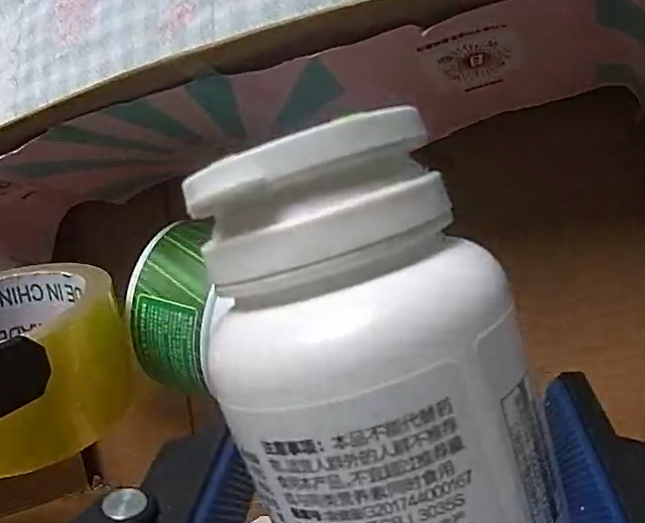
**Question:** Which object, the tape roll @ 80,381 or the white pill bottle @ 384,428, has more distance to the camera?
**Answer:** The tape roll

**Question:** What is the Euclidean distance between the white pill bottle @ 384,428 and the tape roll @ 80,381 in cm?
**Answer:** 13.2 centimetres

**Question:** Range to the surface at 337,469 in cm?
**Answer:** 7.7 centimetres

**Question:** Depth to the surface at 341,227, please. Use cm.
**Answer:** 7.8 centimetres

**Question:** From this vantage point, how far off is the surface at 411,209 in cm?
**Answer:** 8.0 centimetres

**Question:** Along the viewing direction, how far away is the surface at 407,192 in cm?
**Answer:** 8.0 centimetres

